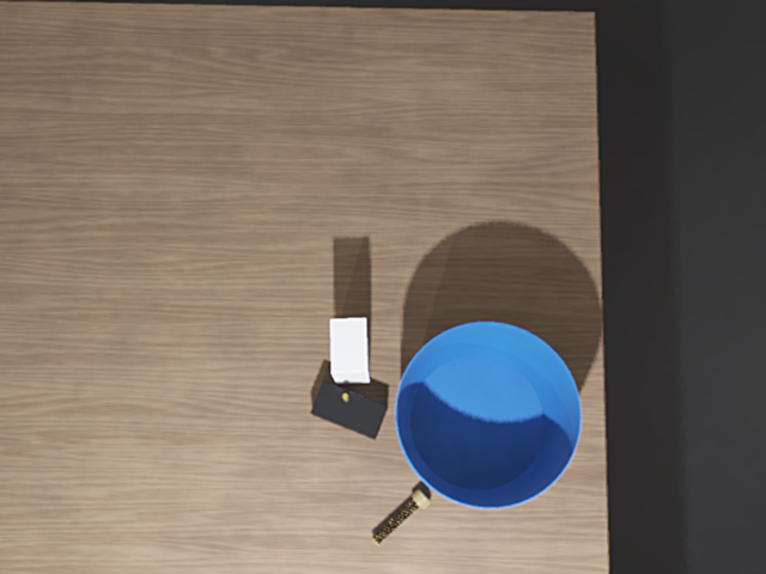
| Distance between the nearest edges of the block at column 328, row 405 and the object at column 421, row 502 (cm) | 6.5 centimeters |
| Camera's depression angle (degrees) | 78° |
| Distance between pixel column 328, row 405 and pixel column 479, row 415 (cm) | 15.5 centimeters |
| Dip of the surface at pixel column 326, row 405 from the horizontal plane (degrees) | 0° |
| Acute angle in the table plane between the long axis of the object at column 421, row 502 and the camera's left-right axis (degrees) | 41° |
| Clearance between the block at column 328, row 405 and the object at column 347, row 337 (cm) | 0.4 centimeters |
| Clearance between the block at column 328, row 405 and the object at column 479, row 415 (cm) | 1.5 centimeters |
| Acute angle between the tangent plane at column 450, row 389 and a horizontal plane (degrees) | 0° |
